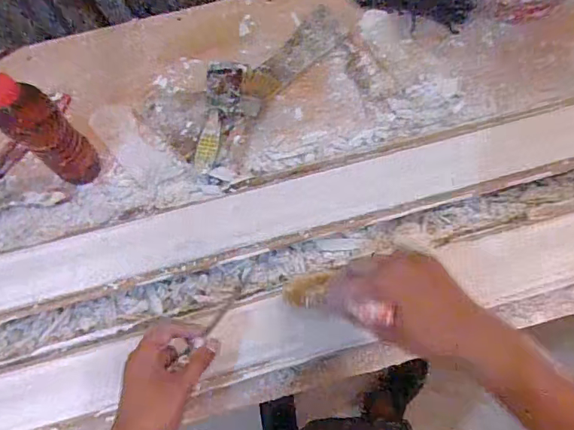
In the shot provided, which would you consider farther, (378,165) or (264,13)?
(264,13)

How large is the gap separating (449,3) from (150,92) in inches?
19.14

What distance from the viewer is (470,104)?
697 mm

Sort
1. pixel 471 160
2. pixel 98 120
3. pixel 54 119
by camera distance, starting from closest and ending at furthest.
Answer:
pixel 54 119
pixel 471 160
pixel 98 120

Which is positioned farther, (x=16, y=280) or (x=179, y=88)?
(x=179, y=88)

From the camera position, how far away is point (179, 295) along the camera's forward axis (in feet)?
1.910

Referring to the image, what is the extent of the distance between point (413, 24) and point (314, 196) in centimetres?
33.0

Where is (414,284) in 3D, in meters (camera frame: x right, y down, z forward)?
(0.118, 0.065, 0.428)

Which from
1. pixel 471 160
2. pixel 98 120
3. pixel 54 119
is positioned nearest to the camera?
pixel 54 119

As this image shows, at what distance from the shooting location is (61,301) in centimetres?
56.4

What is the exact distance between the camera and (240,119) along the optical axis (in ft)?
2.137

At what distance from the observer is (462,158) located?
0.602m

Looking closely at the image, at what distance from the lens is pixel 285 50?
70.5cm

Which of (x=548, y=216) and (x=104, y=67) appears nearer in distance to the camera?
(x=548, y=216)

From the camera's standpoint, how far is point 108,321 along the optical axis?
1.906 ft

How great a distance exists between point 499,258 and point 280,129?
34.4cm

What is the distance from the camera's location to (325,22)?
72.2 cm

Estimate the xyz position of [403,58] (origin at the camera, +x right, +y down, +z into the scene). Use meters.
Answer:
(0.176, -0.237, 0.696)

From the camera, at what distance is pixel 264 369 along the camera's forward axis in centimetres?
54.2

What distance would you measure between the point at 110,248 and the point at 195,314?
0.436ft

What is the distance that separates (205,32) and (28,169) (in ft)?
1.119

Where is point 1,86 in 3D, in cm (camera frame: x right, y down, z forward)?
(-28.7, -12.9, 44.0)

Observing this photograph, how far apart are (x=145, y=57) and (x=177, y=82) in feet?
0.236
